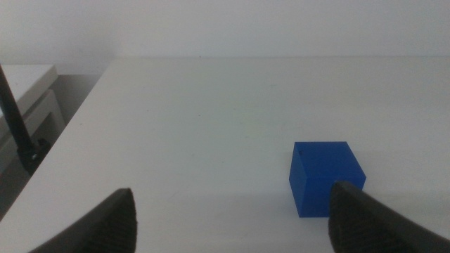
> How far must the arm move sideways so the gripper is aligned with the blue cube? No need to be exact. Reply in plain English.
Estimate: 85 millimetres to the right.
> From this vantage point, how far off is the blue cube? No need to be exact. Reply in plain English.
279 millimetres.
